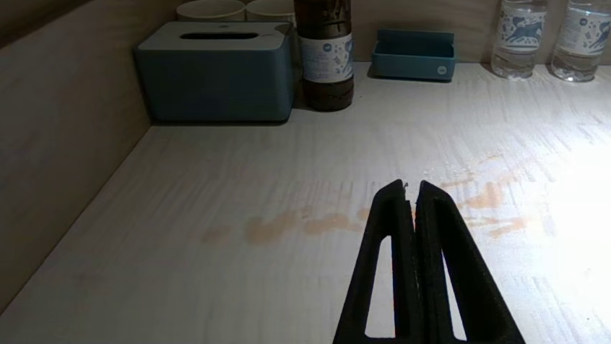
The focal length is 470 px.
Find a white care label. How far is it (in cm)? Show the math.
Pixel: (324, 53)
Edges: (302, 61), (351, 57)
Size in pixels = √((351 - 302)² + (61 - 57)²) = 49 px
Physical size ≈ 5.8 cm
Depth = focal length · physical size / size in pixels = 470 · 5.8 / 49 = 55.6 cm
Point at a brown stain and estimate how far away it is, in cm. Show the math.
Pixel: (263, 230)
Edges: (244, 233), (297, 223)
Size in pixels = √((297 - 244)² + (233 - 223)²) = 54 px
Physical size ≈ 4.6 cm
Depth = focal length · physical size / size in pixels = 470 · 4.6 / 54 = 40.0 cm
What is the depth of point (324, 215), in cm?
42.5
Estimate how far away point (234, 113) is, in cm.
53.9
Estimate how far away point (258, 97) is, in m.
0.527
